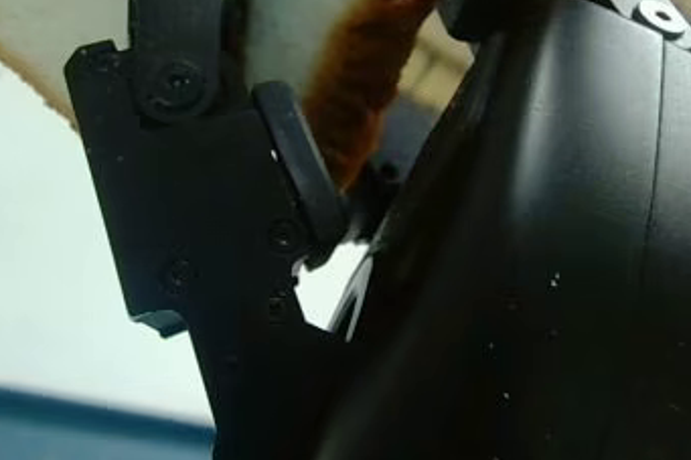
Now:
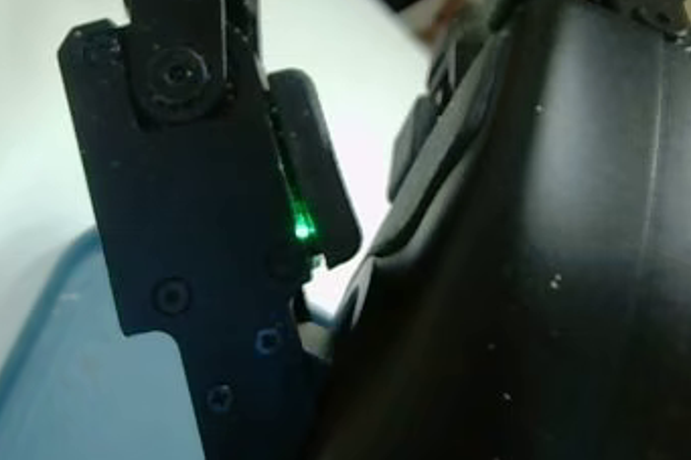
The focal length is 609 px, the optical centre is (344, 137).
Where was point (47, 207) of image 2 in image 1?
out of view
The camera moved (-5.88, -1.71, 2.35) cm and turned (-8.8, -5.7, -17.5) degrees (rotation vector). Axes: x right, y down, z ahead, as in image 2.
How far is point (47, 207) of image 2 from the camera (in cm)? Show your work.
Match in image 1: out of view, so can't triangulate
Estimated depth ≈ 21.8 cm
